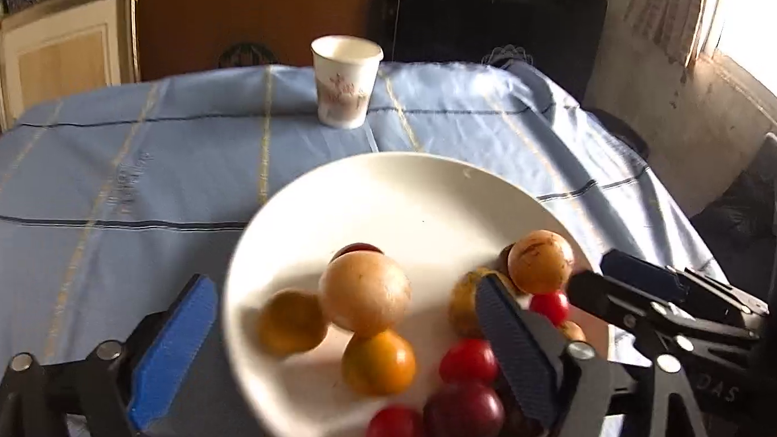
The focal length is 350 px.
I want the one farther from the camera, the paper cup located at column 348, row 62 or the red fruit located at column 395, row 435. The paper cup.
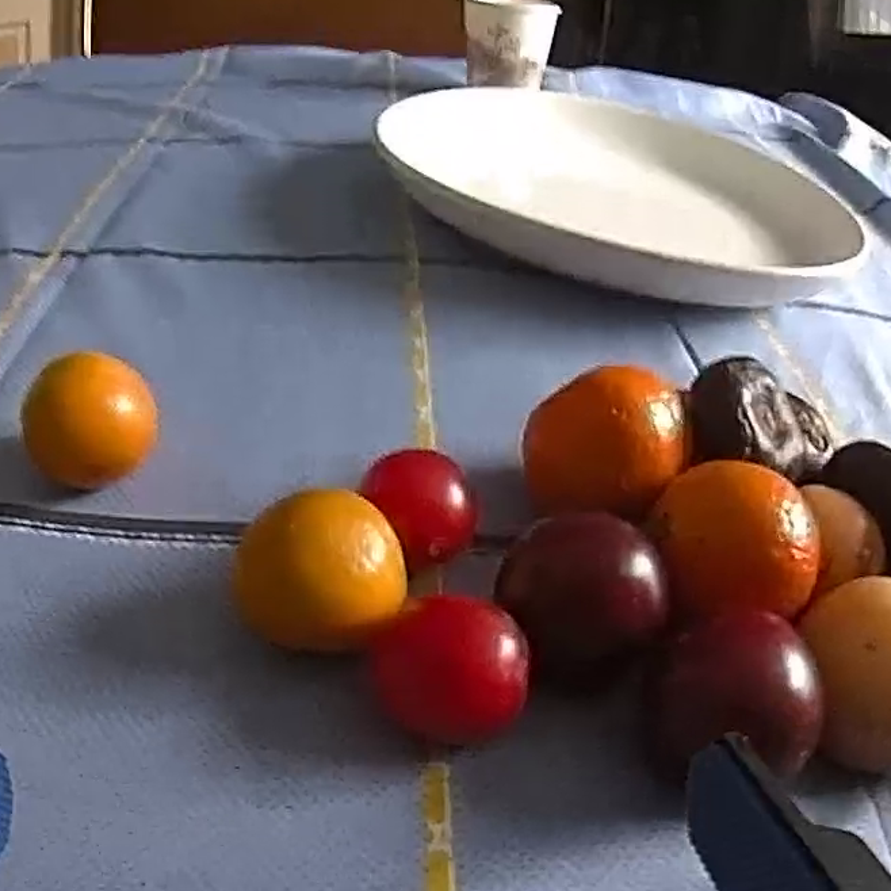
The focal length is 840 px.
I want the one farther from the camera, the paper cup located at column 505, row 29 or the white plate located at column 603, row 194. The paper cup.
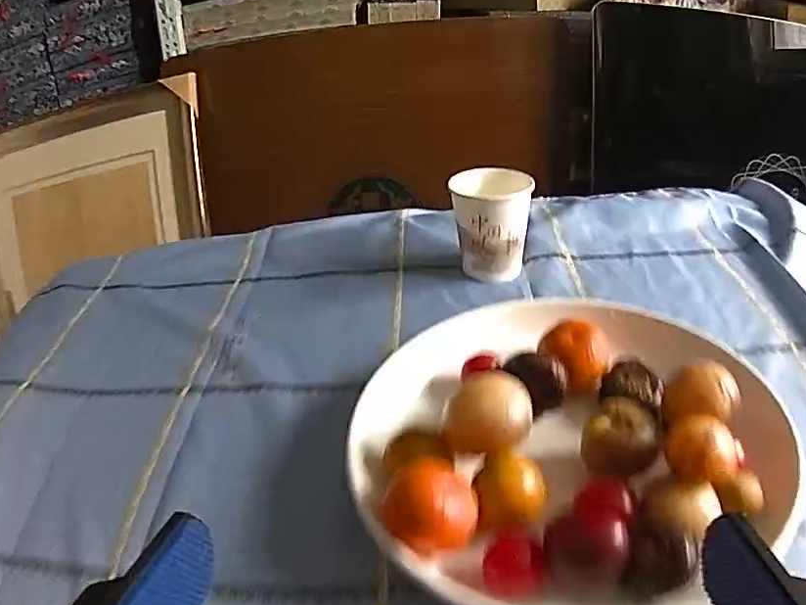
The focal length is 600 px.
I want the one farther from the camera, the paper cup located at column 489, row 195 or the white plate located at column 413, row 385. The paper cup.
